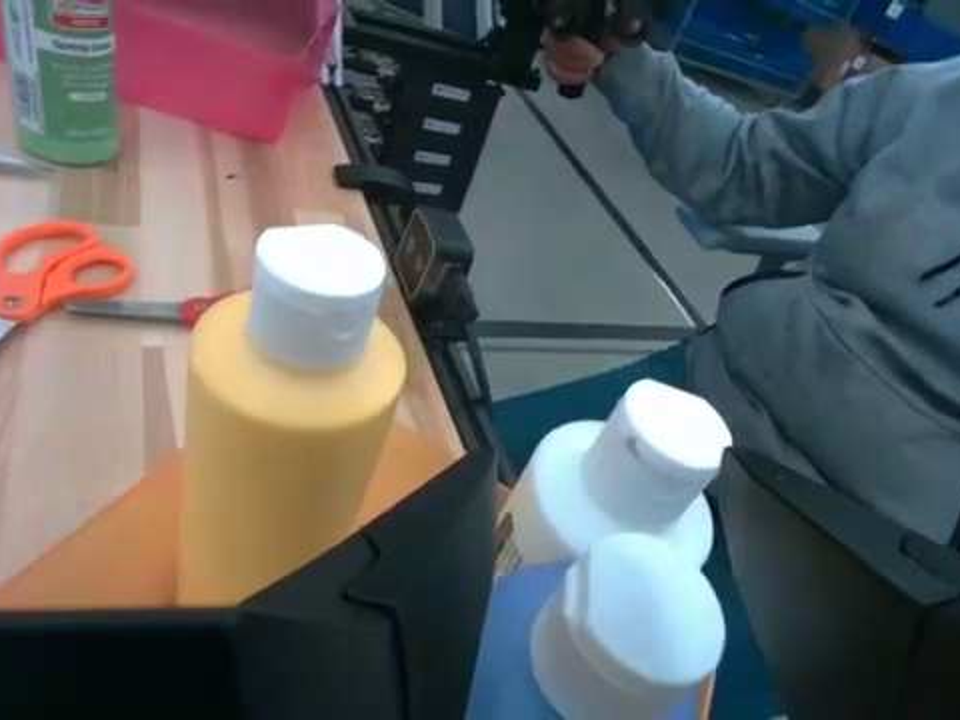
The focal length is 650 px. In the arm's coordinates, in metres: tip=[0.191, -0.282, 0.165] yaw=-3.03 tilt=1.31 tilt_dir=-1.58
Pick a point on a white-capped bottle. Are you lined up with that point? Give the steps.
White-capped bottle: pixel (621, 625)
Where the gripper would land if lowered straight down: (545, 591)
Offset right in the image ≈ 0.004 m
Offset up in the image ≈ -0.020 m
Image right, in the arm's axes = (cos(yaw), sin(yaw)) = (cos(-3.03), sin(-3.03)) = (-0.994, -0.111)
Image up, in the arm's axes = (-sin(yaw), cos(yaw)) = (0.111, -0.994)
Move = offset right · image right + offset up · image up = 0.004 · (-0.994, -0.111) + (-0.020) · (0.111, -0.994) = (-0.006, 0.019) m
New position = tip + move = (0.191, -0.282) + (-0.006, 0.019) = (0.185, -0.263) m
Length of the move = √((-0.006)² + 0.019²) = 0.01992 m
Lined up (within 0.02 m)? 0.01992 < 0.02, so yes
